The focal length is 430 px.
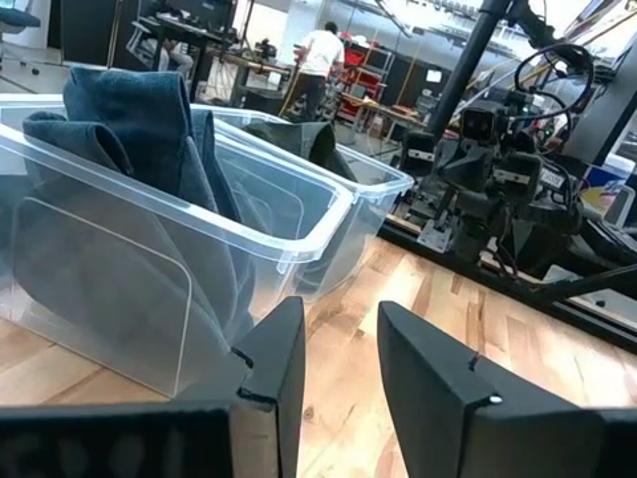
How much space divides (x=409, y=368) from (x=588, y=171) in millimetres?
907

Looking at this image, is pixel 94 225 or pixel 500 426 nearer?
pixel 500 426

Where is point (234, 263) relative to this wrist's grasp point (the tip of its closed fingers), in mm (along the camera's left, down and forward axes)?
(59, -5, 153)

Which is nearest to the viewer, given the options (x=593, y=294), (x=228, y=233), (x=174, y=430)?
(x=174, y=430)

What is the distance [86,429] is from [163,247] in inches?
9.73

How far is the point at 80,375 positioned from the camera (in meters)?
0.254

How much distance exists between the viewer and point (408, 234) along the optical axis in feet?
2.016

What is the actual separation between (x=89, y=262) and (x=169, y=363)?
91 mm

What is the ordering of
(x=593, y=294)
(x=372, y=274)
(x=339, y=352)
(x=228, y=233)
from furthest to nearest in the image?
1. (x=593, y=294)
2. (x=372, y=274)
3. (x=339, y=352)
4. (x=228, y=233)

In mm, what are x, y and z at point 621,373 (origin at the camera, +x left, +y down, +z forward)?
(-320, 142, 455)

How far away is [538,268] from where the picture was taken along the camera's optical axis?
0.688m

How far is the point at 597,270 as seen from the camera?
0.689 m

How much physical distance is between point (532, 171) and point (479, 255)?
136 mm

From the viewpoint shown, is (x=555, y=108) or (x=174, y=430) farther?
(x=555, y=108)

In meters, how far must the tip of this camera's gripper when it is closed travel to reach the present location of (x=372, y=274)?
0.367

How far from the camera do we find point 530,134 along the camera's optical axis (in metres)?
0.543

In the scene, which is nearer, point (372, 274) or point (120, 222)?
point (120, 222)

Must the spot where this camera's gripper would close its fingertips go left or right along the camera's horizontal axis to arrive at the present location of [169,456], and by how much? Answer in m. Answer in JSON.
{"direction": "left", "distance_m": 0.020}

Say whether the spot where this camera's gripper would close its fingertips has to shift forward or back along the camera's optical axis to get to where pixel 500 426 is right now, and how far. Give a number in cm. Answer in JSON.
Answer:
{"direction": "back", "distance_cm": 5.7}

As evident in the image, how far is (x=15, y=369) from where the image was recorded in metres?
0.244

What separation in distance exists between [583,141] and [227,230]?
2.745 ft

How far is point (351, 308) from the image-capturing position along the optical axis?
1.323 feet

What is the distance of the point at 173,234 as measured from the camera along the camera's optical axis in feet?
0.860

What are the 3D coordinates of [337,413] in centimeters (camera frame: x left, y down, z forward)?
(-1.3, 11.9, 29.1)

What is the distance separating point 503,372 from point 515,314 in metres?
0.471

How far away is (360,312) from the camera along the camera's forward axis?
40.1 cm

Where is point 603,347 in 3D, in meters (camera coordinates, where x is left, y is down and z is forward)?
(-0.325, 0.124, 0.493)
